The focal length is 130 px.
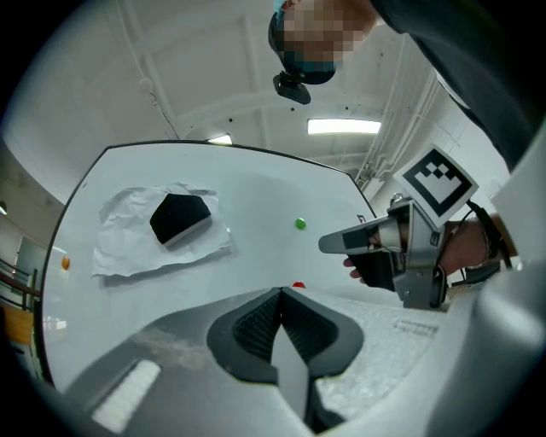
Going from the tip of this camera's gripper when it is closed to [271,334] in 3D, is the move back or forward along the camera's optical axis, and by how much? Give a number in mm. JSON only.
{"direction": "back", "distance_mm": 24}

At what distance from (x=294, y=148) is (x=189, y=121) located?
2028 millimetres

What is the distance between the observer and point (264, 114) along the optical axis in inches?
71.23

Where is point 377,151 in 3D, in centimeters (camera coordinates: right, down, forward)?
(218.8, -151.3, 214.7)

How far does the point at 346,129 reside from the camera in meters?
1.443

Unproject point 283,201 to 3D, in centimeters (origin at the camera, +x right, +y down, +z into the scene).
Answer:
(2.2, -5.6, 36.5)

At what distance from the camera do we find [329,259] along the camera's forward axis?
1.019 feet

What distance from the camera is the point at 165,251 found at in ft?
0.627

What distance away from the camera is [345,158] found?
268.0cm

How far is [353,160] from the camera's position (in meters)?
2.739

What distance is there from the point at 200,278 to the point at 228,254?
0.068 meters

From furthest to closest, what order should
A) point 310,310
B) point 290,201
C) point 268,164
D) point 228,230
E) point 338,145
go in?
point 338,145
point 268,164
point 290,201
point 228,230
point 310,310

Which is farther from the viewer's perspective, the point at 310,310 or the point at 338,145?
the point at 338,145

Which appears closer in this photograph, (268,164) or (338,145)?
(268,164)

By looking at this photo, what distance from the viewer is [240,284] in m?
0.215

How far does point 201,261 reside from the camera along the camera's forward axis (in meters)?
0.212

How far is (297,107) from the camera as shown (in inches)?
69.22

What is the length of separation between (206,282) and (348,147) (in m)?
3.355

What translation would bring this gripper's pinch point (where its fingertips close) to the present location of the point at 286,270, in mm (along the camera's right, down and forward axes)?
(13, 49, 150)

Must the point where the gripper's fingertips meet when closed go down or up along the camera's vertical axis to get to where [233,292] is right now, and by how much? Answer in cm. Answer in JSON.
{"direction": "down", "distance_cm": 7.2}

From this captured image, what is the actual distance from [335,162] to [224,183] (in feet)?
10.438

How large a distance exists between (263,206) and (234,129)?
2379 mm

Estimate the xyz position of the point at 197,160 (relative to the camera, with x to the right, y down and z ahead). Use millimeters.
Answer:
(-244, -191, 341)

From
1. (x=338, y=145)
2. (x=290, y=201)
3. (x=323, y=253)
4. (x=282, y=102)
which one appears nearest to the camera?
(x=323, y=253)

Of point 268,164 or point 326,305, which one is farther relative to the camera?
point 268,164

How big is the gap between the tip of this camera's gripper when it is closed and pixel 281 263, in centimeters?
15.8

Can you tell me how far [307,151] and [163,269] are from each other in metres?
2.933
